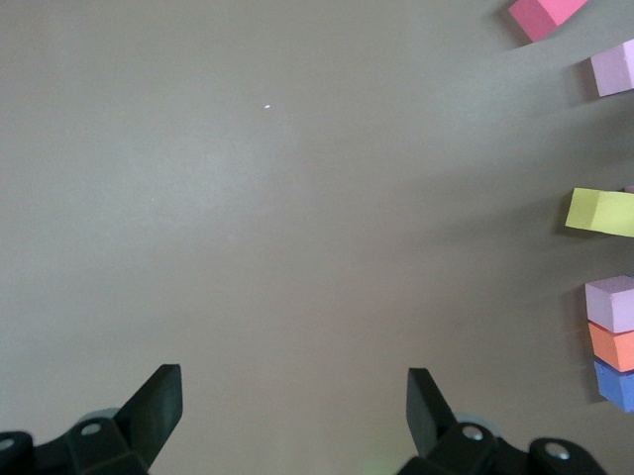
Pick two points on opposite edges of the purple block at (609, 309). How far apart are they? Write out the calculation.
Physical size ≈ 8.0 cm
Opposite edges: (609, 278), (609, 330)
Size in pixels = 330 - 278 = 52 px
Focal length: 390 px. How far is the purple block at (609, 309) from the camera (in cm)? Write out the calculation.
Depth = focal length · physical size / size in pixels = 390 · 8.0 / 52 = 60.0 cm
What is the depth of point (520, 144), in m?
0.577
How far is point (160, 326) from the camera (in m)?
0.652
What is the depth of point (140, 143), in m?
0.598
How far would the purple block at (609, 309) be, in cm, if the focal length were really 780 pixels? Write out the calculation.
Depth = focal length · physical size / size in pixels = 780 · 8.0 / 52 = 120.0 cm
